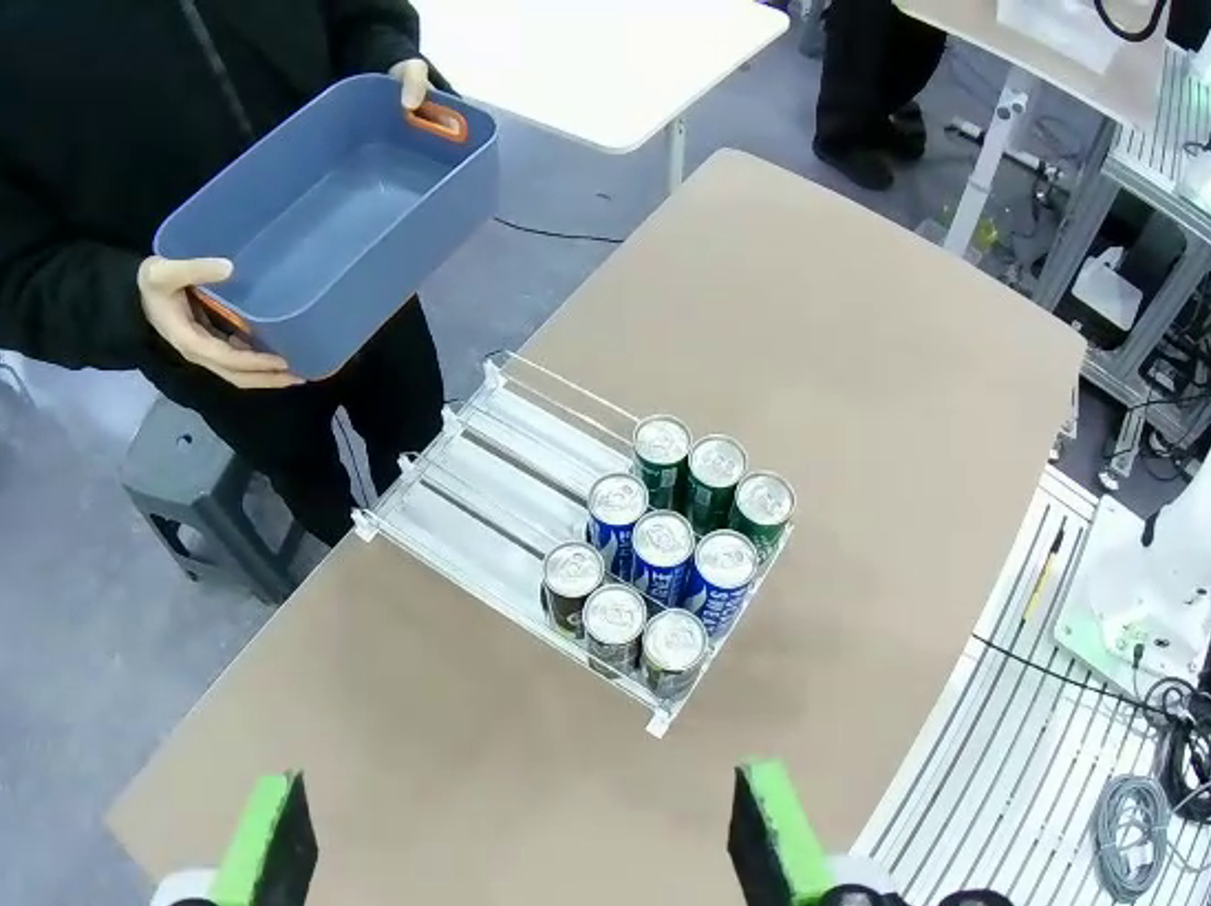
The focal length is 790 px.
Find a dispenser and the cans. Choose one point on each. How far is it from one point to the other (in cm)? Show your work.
Dispenser: pixel (473, 468), depth ≈ 84.8 cm
Cans: pixel (665, 580), depth ≈ 65.6 cm
Offset in the image plane ≈ 20.5 cm
Depth offset = 84.8 - 65.6 = 19.2 cm
Distance = √(offset in the image plane² + depth offset²) = √(20.5² + 19.2²) = 28.1 cm
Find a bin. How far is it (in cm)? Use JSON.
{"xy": [334, 217], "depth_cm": 69.1}
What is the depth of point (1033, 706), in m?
0.80
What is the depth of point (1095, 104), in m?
1.11
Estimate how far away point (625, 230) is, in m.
2.21
